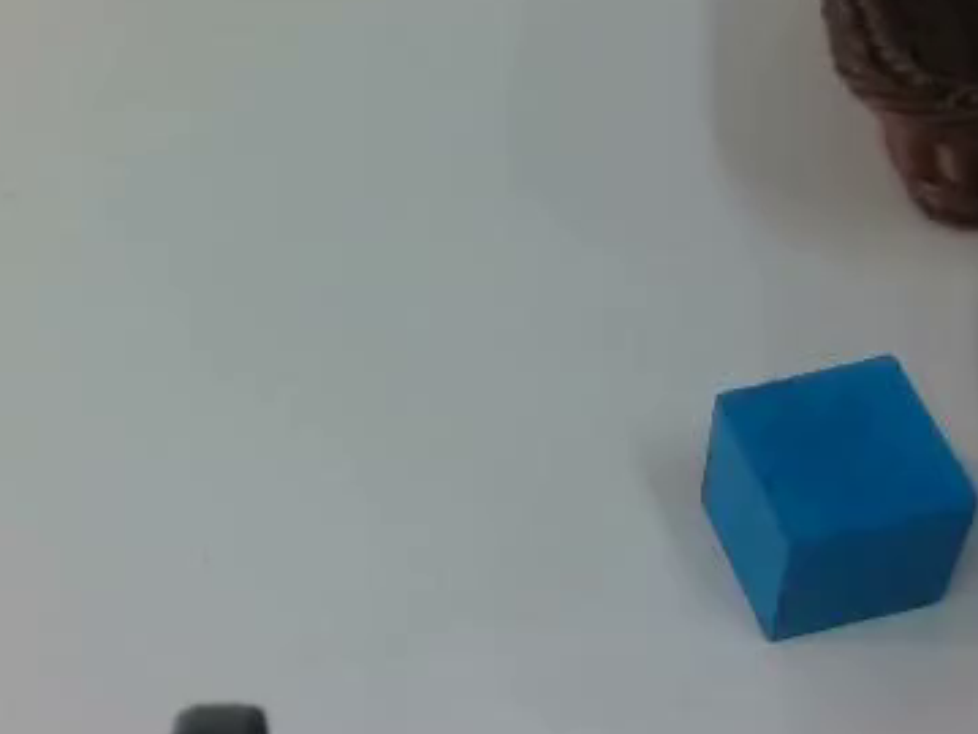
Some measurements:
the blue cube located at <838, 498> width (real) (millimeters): 67
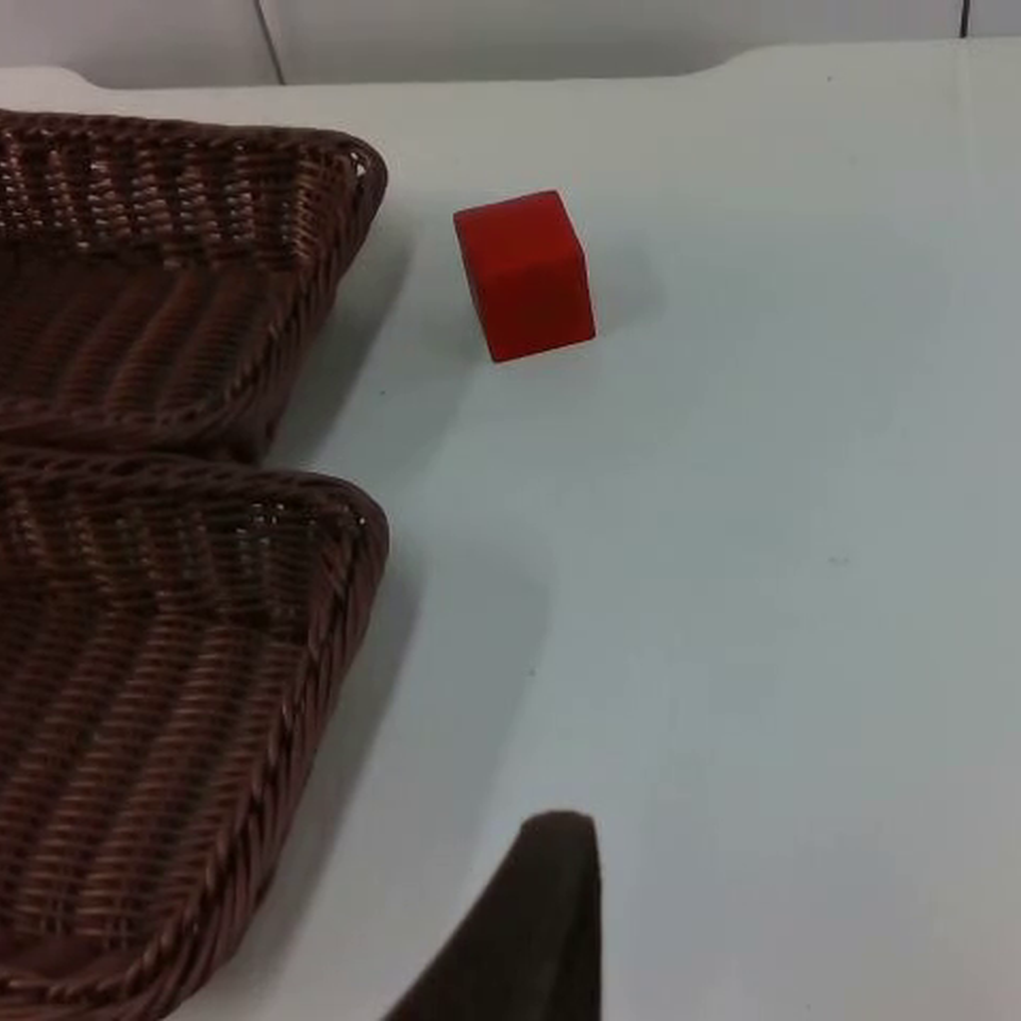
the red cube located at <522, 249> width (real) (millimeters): 50
